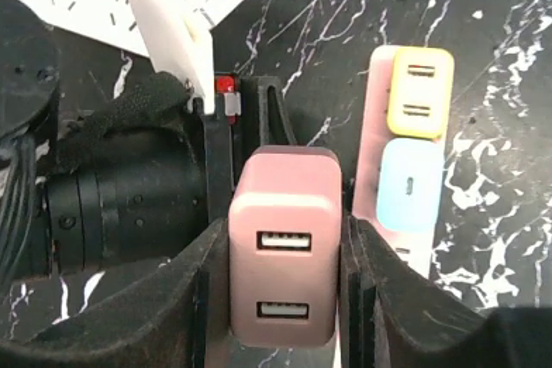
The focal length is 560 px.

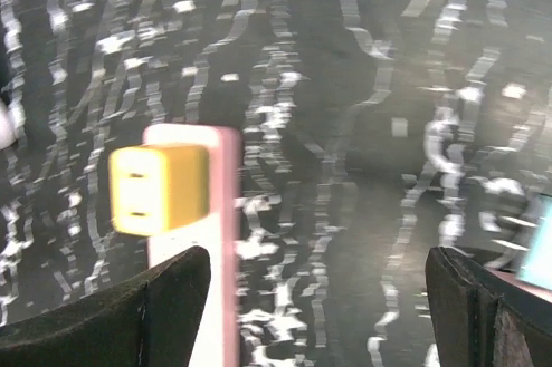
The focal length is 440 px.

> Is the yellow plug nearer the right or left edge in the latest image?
Left.
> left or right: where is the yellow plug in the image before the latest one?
Right.
